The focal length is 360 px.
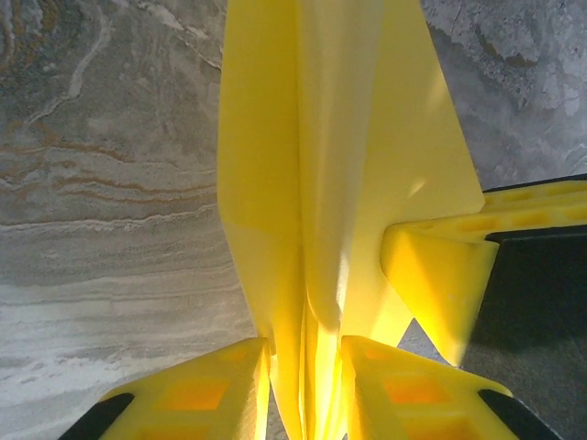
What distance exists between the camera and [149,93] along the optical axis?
3.60 inches

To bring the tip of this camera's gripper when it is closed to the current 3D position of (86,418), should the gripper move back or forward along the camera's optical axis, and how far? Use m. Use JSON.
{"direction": "back", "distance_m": 0.036}

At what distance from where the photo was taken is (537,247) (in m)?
0.072

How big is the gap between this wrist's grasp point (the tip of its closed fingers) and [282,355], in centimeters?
1.3

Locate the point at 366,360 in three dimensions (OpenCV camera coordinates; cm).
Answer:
(1.4, 2.9, 7.5)

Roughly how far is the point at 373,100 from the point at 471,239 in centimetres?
5.2

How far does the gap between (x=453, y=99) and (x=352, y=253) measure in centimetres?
7.3

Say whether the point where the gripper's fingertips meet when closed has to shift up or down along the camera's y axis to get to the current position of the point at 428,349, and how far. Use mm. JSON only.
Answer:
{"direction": "down", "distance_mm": 23}

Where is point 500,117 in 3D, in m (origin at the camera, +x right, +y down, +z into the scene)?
(0.085, -0.043, 0.149)

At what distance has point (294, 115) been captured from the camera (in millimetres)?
103

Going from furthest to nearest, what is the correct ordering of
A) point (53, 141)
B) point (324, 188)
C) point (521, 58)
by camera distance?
point (521, 58) > point (324, 188) > point (53, 141)

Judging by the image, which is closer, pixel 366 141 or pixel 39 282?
pixel 39 282

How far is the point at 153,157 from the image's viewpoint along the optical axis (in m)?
0.095

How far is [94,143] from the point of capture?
8.8 centimetres

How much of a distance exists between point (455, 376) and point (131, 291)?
0.083m

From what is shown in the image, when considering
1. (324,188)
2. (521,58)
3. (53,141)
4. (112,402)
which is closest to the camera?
(112,402)

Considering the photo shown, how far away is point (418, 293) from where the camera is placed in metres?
0.097

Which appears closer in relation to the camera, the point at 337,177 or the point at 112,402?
the point at 112,402

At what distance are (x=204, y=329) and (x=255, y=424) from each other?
0.046 m

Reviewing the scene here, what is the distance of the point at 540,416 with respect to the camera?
0.275 feet

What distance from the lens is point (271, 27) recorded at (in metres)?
0.097

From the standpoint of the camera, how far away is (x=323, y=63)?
10.0cm

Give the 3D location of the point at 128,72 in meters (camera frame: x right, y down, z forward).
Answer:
(-0.042, -0.037, 0.089)

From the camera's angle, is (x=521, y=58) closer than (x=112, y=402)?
No

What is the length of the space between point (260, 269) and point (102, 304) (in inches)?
1.75

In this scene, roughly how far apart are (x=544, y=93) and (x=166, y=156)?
16.2cm

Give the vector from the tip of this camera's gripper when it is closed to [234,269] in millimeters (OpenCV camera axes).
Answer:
(-21, -20, 19)
